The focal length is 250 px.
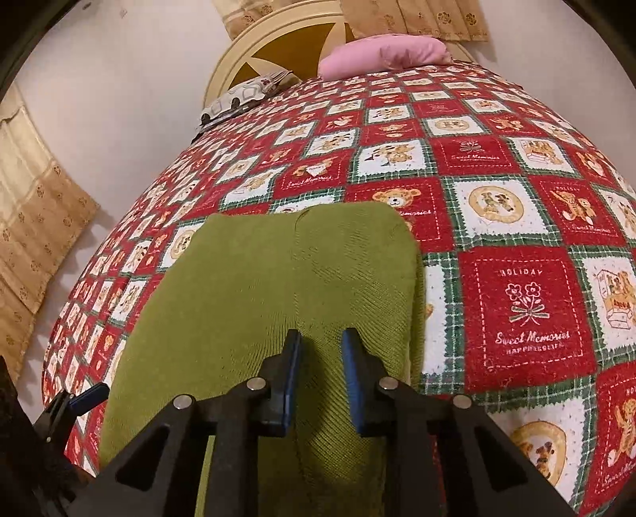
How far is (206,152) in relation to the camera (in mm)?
685

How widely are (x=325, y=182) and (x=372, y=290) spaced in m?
0.16

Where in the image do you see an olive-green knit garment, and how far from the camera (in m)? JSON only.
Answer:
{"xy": [258, 286], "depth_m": 0.153}

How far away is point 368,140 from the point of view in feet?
0.98

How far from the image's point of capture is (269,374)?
0.279 feet

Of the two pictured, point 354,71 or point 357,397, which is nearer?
point 357,397

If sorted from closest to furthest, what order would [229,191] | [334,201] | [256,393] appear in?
1. [256,393]
2. [334,201]
3. [229,191]

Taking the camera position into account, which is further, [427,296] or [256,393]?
[427,296]

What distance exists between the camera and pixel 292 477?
8.1cm

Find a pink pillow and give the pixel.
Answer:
[385,54]

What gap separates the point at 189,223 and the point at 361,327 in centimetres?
32.2

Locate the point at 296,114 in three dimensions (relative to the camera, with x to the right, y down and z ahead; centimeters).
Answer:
(-6.2, -42.1, 54.3)

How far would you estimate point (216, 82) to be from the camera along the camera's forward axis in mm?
1211

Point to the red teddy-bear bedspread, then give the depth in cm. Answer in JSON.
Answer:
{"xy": [516, 298], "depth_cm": 11.2}

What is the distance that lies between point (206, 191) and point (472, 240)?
0.43 metres

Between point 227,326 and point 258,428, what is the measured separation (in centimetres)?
8.9

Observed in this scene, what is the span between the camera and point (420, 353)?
0.12m

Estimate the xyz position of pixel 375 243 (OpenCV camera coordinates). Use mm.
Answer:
(34, -18, 146)

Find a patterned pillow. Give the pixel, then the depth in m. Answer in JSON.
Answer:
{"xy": [242, 95], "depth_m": 0.987}

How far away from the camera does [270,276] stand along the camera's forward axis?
154 mm

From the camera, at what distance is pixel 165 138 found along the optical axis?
5.519ft
